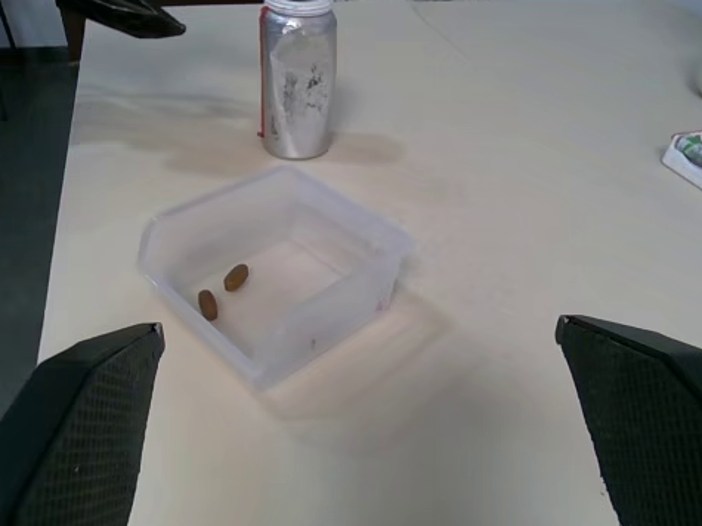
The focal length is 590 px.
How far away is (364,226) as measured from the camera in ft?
1.10

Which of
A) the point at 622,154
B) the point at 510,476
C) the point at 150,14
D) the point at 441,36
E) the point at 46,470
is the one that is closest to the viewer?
the point at 46,470

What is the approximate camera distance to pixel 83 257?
0.33m

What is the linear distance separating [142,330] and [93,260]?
10.29 inches

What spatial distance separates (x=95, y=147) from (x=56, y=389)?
40.7cm

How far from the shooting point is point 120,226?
0.36m

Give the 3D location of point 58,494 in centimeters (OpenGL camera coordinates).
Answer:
(-3.2, -2.5, -6.0)

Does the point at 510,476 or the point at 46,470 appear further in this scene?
the point at 510,476

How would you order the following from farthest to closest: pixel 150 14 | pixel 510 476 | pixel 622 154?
pixel 622 154, pixel 150 14, pixel 510 476

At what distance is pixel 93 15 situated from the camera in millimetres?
362

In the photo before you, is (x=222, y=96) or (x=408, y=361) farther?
(x=222, y=96)

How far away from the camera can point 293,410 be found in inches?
10.27

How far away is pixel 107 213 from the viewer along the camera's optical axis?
36.6 cm

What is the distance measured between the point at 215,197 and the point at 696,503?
0.28 metres

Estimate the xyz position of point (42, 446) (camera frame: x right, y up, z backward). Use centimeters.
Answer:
(-3.3, -2.0, -5.9)

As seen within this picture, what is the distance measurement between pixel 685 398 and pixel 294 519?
180 millimetres

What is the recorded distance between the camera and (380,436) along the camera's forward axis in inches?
10.02

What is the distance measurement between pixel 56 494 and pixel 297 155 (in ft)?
1.28

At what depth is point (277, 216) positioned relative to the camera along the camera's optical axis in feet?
1.20

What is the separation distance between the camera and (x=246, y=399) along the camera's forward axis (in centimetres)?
26.3

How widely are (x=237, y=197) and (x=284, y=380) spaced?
4.46 inches

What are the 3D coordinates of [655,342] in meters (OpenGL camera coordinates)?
(0.043, -0.011, -0.084)

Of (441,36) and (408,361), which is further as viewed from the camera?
(441,36)
